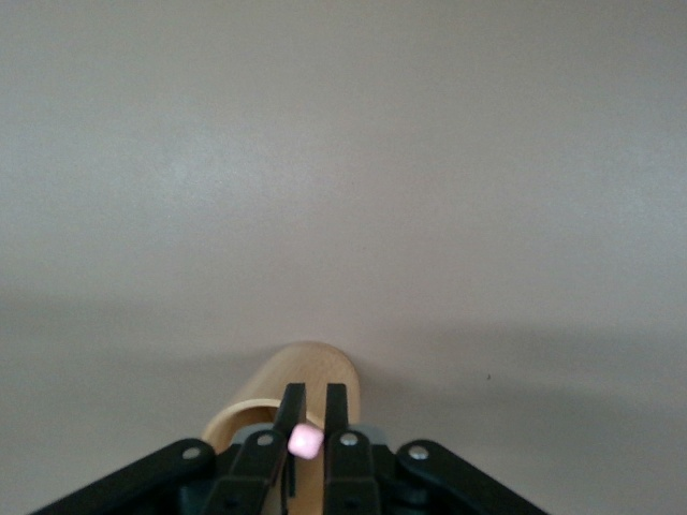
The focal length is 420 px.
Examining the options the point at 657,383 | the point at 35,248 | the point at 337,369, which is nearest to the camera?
the point at 337,369

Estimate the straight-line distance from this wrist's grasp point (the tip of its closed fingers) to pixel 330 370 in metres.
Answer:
0.106

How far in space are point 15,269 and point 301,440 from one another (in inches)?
13.21

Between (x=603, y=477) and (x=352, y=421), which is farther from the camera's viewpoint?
(x=603, y=477)

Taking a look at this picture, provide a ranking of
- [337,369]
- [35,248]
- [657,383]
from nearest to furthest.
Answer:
[337,369]
[657,383]
[35,248]

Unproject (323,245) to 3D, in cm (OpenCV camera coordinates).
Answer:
(-1.7, -1.1, 31.7)

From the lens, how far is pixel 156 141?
0.323 meters

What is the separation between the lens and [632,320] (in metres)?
0.302

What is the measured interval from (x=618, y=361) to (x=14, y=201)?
0.487 meters

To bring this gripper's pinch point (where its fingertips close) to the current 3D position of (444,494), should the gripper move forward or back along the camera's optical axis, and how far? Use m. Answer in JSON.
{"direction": "back", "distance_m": 0.068}

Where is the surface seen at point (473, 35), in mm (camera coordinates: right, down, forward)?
(94, -164, 302)

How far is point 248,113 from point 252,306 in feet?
0.487

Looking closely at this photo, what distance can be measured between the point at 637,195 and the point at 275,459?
12.36 inches

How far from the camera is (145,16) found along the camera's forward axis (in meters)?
0.319

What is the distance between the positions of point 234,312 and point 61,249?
15.1 centimetres

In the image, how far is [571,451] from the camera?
0.309 metres

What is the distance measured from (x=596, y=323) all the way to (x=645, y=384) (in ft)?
0.190

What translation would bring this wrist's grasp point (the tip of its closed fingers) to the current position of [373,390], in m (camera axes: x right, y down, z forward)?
(0.031, 0.040, 0.154)

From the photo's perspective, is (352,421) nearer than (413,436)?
Yes

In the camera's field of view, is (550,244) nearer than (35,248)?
Yes

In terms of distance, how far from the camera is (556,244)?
0.304 m

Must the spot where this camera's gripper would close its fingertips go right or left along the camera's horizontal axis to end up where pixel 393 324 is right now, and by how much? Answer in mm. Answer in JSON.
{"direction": "right", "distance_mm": 47}

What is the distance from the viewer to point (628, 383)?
305 millimetres

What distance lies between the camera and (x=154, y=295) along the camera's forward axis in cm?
32.8

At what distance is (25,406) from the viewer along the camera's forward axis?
1.114 feet

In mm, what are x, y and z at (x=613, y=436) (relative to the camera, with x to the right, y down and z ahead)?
(199, 132, 307)

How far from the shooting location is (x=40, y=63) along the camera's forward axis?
1.072 ft
